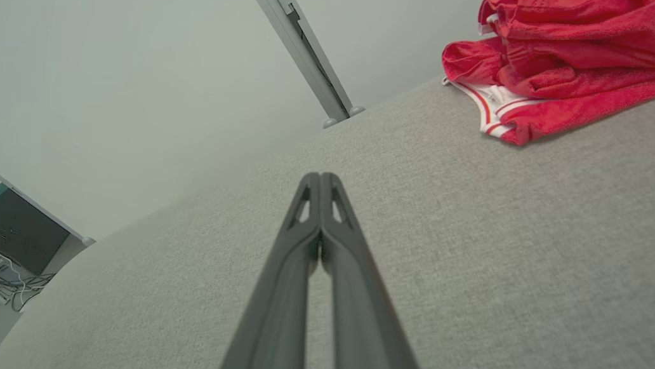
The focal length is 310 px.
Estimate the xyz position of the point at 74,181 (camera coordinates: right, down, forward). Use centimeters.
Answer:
(-76.6, -0.9, 91.6)

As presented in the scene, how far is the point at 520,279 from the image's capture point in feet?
0.57

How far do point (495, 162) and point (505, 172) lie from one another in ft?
0.05

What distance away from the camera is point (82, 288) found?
0.46 metres

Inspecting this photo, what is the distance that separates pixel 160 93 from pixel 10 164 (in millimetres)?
600

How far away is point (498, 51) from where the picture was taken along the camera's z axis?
31.8 centimetres

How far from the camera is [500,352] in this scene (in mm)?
157

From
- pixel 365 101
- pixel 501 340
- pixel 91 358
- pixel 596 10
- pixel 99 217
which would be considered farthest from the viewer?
pixel 99 217

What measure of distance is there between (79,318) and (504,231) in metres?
0.49

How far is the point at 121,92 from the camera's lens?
0.72 metres

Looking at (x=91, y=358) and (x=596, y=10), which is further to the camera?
(x=91, y=358)

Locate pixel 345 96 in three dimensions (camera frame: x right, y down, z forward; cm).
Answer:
(4.2, -20.5, 71.4)

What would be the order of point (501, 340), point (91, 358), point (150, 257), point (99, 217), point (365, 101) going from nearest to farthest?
point (501, 340) < point (91, 358) < point (150, 257) < point (365, 101) < point (99, 217)

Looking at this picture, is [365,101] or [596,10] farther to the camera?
[365,101]

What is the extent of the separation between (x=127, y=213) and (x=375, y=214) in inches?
39.75

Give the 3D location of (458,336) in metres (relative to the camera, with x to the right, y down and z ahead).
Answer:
(0.070, 0.081, 0.171)

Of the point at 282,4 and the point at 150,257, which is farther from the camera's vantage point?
the point at 282,4

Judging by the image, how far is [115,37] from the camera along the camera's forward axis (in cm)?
63.9

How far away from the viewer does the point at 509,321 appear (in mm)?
164

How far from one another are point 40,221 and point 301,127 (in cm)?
224.8

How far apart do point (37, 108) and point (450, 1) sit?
3.332ft

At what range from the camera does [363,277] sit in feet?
0.21

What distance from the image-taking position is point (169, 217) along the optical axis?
494mm
